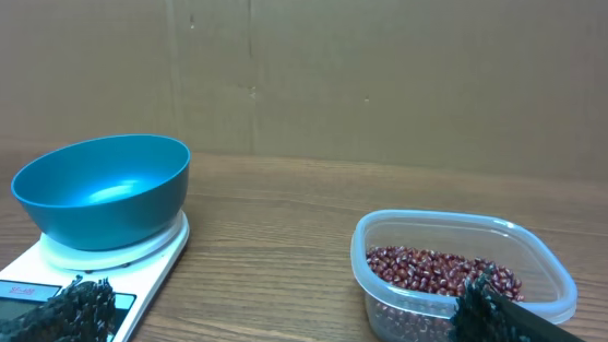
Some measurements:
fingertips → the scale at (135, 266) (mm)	291
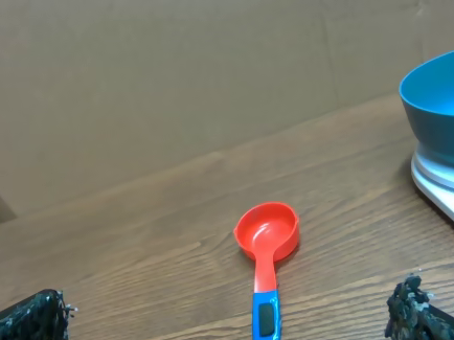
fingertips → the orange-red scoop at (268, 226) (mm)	265
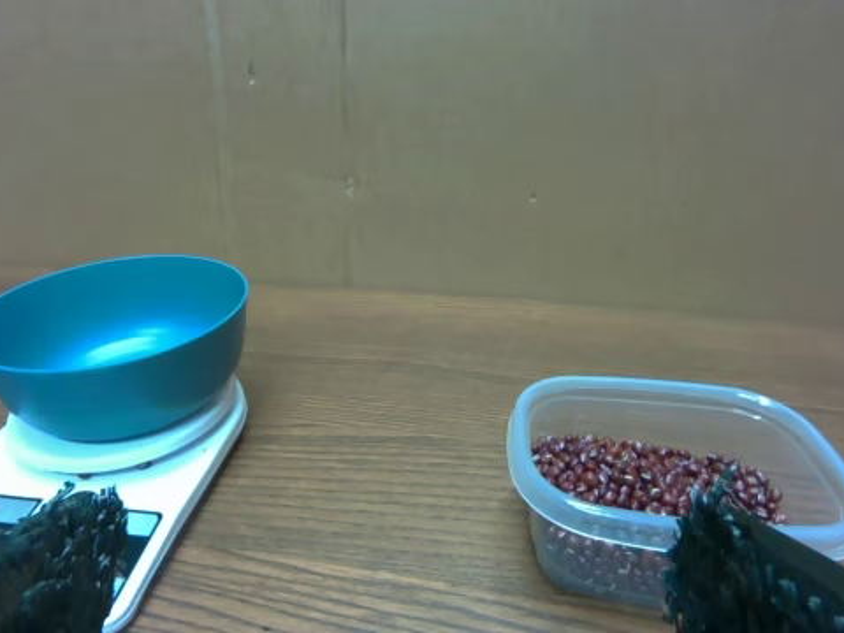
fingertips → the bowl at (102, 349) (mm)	398
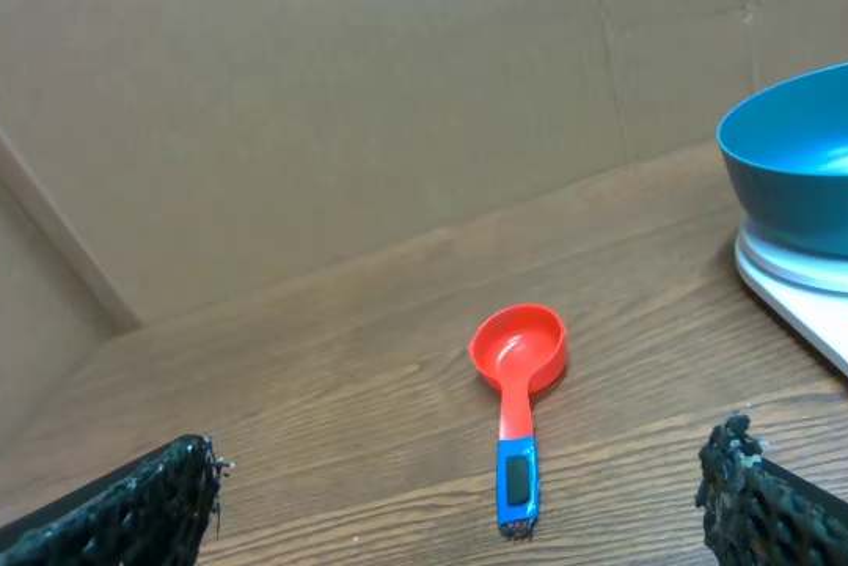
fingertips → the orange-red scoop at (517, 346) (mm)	262
